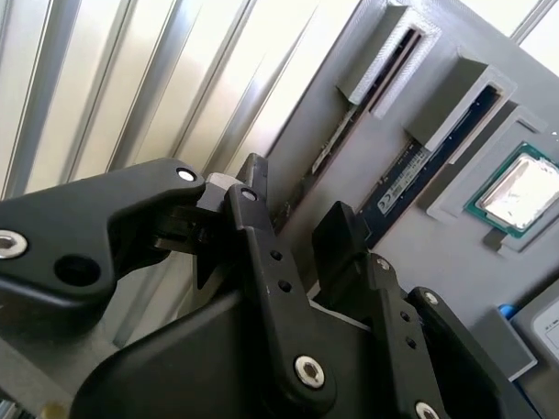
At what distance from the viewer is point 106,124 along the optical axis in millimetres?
162

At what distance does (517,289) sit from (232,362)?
20.2cm

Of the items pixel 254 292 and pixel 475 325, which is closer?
pixel 254 292

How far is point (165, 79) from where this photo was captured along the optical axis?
0.152m

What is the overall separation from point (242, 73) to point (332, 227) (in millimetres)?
74

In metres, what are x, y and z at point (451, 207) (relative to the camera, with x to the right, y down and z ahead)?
(0.079, -0.001, 0.167)

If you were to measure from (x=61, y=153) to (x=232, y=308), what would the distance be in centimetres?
13.8

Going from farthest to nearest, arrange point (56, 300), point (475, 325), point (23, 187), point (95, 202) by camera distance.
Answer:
1. point (475, 325)
2. point (23, 187)
3. point (95, 202)
4. point (56, 300)

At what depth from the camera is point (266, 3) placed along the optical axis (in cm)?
13.9

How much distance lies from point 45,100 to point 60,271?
0.129m

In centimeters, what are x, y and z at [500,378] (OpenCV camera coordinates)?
(5.5, 4.2, 8.9)

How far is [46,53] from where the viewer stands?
0.484 ft

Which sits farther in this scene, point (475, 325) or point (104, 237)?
point (475, 325)

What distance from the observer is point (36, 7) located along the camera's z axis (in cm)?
14.0

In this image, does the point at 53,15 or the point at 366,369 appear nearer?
the point at 366,369

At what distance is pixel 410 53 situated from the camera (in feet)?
0.401

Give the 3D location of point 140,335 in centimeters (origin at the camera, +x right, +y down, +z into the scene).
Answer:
(-8.7, 7.9, 22.7)

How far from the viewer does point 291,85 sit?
153 millimetres

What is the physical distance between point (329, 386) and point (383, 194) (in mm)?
114

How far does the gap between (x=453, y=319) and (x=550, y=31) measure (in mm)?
125

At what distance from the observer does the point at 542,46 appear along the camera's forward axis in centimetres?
14.7

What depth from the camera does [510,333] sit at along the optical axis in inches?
7.74

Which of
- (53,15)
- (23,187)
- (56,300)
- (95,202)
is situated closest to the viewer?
(56,300)
